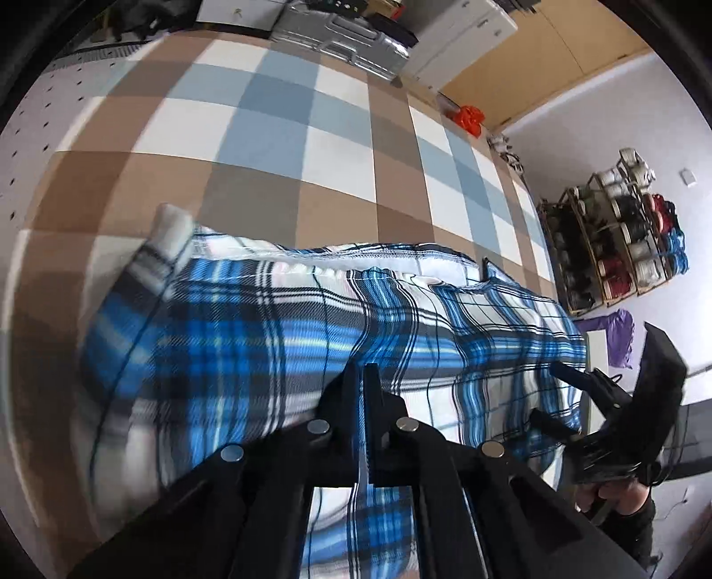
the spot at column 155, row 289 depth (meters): 0.09
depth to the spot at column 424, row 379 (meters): 0.14
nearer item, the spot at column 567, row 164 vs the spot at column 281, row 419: spot at column 281, row 419
